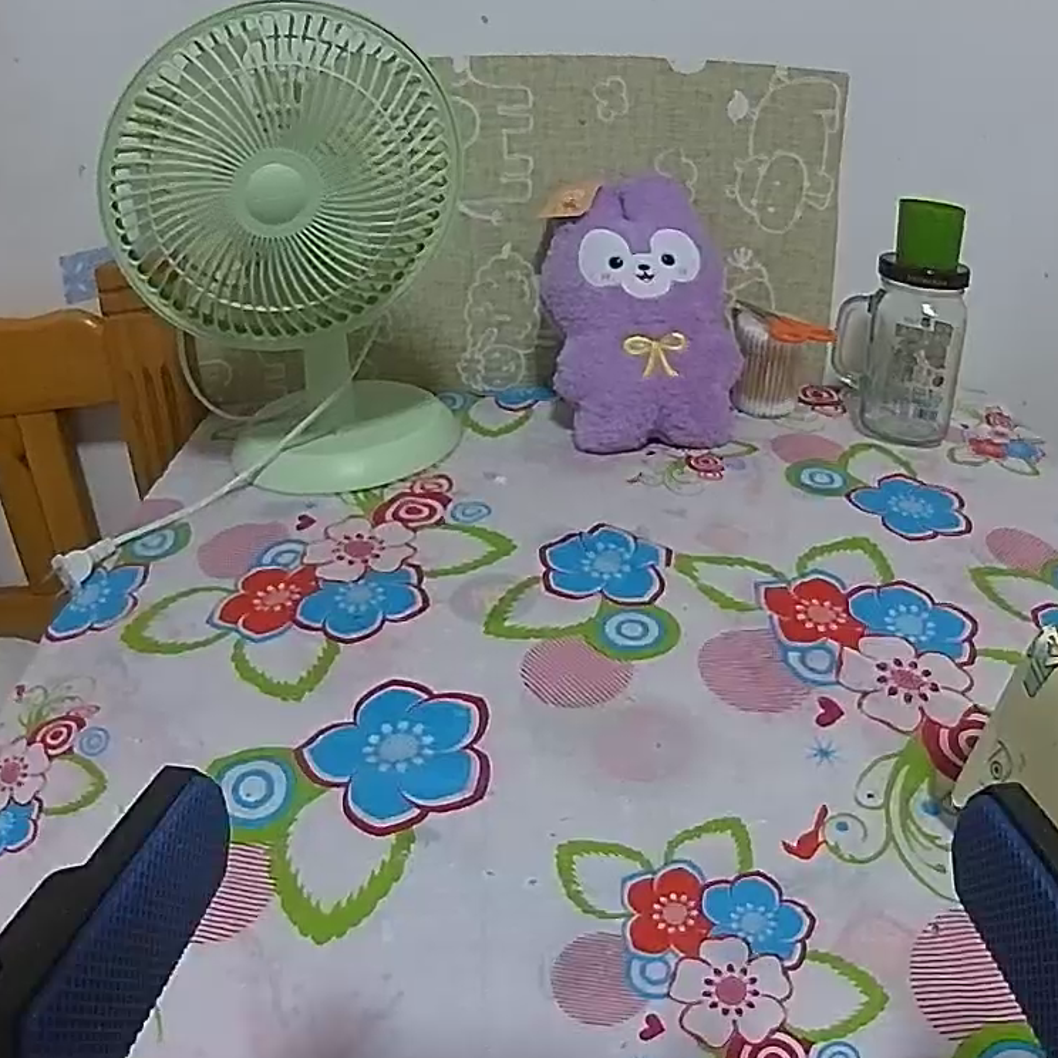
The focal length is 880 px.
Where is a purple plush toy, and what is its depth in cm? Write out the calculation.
Pixel: (639, 316)
Opposite edges: (557, 326), (730, 306)
Size in pixels = sqrt((730 - 557)**2 + (326 - 306)**2) = 174 px
Actual size ~ 13.3 cm
Distance from the camera = focal length * actual size / size in pixels = 880 * 13.3 / 174 = 67.3 cm
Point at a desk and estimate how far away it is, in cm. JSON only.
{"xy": [434, 643], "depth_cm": 44.3}
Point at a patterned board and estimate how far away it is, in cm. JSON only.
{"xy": [775, 157], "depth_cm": 68.6}
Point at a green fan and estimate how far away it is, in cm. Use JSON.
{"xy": [276, 243], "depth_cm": 46.0}
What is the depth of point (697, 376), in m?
0.630
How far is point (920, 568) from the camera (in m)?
0.504
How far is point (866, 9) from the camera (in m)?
0.624
